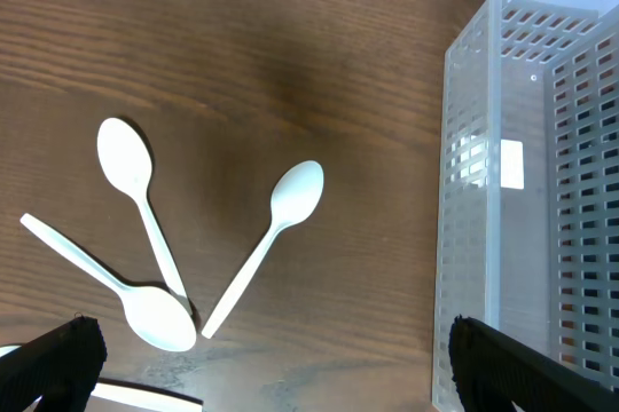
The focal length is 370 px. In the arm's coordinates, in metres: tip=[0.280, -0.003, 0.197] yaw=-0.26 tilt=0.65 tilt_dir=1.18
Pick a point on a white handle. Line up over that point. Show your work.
White handle: pixel (240, 282)
Spot straight below the gripper: (242, 295)
Offset right in the image ≈ -0.002 m
Offset up in the image ≈ 0.011 m
Image right, in the arm's axes = (cos(yaw), sin(yaw)) = (cos(-0.26), sin(-0.26)) = (0.966, -0.257)
Image up, in the arm's axes = (-sin(yaw), cos(yaw)) = (0.257, 0.966)
Move = offset right × image right + offset up × image up = -0.002 × (0.966, -0.257) + 0.011 × (0.257, 0.966) = (0.001, 0.011) m
Target = tip + move = (0.280, -0.003) + (0.001, 0.011) = (0.281, 0.008) m
Length of the move = √(0.001² + 0.011²) = 0.011 m
Already lined up (within 0.02 m)? 0.011 < 0.02, so yes
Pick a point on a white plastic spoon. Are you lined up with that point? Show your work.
White plastic spoon: pixel (298, 189)
Spot straight below the gripper: (242, 295)
Offset right in the image ≈ 0.045 m
Offset up in the image ≈ 0.088 m
Image right, in the arm's axes = (cos(yaw), sin(yaw)) = (cos(-0.26), sin(-0.26)) = (0.966, -0.257)
Image up, in the arm's axes = (-sin(yaw), cos(yaw)) = (0.257, 0.966)
Move = offset right × image right + offset up × image up = 0.045 × (0.966, -0.257) + 0.088 × (0.257, 0.966) = (0.066, 0.073) m
Target = tip + move = (0.280, -0.003) + (0.066, 0.073) = (0.346, 0.070) m
Length of the move = √(0.066² + 0.073²) = 0.098 m
Lined up (within 0.02 m)? 0.098 ≥ 0.02, so no
